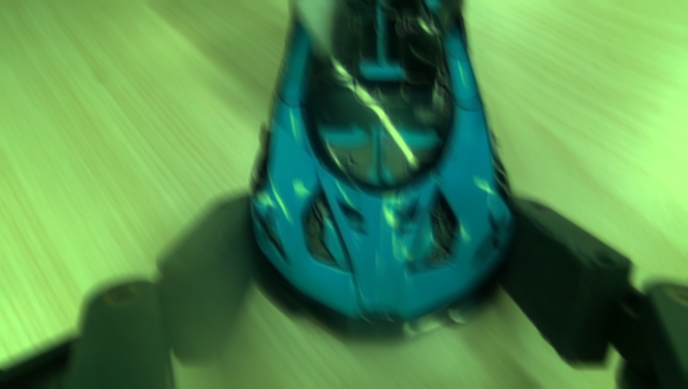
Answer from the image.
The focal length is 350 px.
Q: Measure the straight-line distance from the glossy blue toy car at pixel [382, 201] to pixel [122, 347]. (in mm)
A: ~52mm
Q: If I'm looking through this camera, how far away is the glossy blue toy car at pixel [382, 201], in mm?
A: ~77mm
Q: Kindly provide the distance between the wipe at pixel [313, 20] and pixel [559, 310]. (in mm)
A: ~89mm
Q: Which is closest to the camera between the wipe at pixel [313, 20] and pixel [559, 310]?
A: Pixel [559, 310]
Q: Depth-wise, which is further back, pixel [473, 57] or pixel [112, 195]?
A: Pixel [473, 57]
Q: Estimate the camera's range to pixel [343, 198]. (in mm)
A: ~78mm
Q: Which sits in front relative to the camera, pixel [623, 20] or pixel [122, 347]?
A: Pixel [122, 347]
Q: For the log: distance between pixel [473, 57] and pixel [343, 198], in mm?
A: ~108mm
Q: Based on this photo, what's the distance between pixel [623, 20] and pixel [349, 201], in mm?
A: ~173mm
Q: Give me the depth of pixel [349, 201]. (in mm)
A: ~78mm
